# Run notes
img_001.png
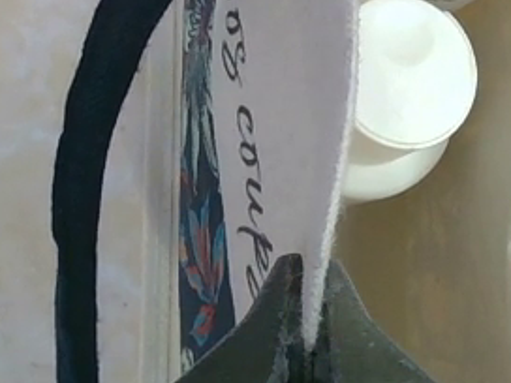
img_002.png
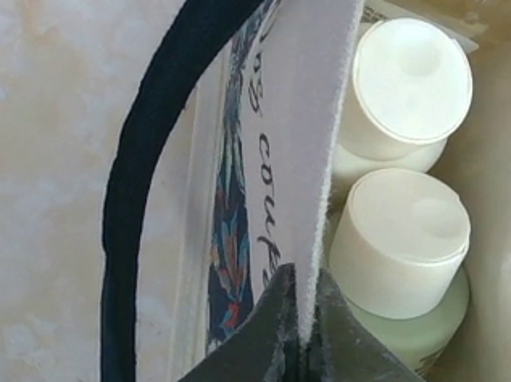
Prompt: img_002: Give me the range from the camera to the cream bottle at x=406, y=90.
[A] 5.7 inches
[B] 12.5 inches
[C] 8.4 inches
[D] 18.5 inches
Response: C

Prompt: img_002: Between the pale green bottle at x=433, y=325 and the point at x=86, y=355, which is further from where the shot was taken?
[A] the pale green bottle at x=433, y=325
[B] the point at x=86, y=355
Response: B

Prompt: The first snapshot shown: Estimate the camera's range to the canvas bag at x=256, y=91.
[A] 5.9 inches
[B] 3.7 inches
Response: A

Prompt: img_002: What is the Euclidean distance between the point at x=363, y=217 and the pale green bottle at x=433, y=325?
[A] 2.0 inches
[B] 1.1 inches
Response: A

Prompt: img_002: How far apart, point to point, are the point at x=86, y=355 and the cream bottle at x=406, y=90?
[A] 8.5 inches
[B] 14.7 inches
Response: A

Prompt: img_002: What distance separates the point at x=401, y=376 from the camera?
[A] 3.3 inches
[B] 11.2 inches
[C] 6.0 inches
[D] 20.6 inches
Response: A

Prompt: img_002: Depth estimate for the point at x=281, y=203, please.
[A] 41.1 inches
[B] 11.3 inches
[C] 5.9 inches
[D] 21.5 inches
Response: C

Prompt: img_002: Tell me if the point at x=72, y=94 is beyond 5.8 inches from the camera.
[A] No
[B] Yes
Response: B

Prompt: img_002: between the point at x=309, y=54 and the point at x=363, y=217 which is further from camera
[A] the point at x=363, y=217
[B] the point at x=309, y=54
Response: A

